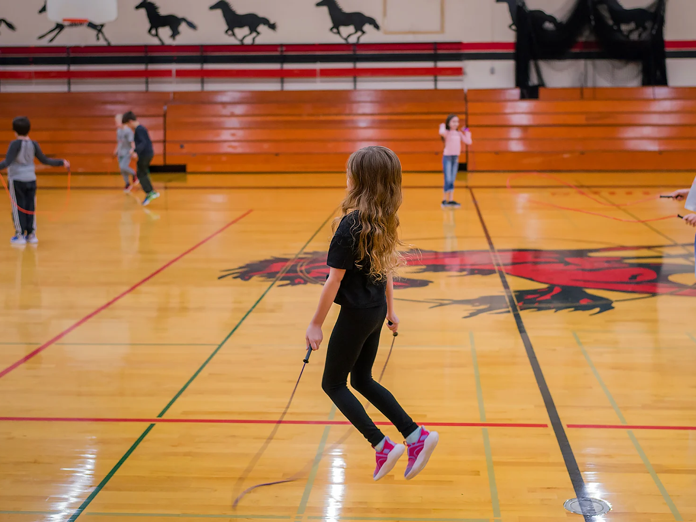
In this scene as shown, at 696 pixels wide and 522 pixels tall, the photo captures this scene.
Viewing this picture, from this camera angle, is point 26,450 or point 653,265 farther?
point 653,265

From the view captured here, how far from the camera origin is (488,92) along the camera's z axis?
15616 millimetres

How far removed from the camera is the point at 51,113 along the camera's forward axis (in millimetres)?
15647

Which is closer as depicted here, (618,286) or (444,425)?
(444,425)

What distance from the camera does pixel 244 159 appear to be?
15249 millimetres

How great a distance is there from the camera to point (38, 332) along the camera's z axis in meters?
4.89

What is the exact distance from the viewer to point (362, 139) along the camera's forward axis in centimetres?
1534

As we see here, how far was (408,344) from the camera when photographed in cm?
454

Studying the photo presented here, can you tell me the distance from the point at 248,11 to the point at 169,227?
9115 mm

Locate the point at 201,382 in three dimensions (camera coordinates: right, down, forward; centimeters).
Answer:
(-75, 62, 397)

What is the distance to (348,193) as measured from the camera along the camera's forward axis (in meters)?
2.57

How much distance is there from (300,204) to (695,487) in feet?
27.4

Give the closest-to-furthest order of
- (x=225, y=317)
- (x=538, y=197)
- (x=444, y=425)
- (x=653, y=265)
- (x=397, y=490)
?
1. (x=397, y=490)
2. (x=444, y=425)
3. (x=225, y=317)
4. (x=653, y=265)
5. (x=538, y=197)

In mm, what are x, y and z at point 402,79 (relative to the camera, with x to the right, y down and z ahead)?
(1151, -3848, 16357)

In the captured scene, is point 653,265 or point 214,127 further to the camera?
point 214,127

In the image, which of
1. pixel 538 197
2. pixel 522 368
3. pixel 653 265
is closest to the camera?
pixel 522 368

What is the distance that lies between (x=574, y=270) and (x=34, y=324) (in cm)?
415

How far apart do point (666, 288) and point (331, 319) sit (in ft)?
8.39

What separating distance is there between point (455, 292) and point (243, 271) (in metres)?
1.87

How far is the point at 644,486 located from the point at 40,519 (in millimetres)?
2135

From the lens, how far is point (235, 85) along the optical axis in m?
16.6

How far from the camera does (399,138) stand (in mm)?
15226

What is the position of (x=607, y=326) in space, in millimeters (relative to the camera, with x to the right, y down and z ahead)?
(1632, 413, 4839)
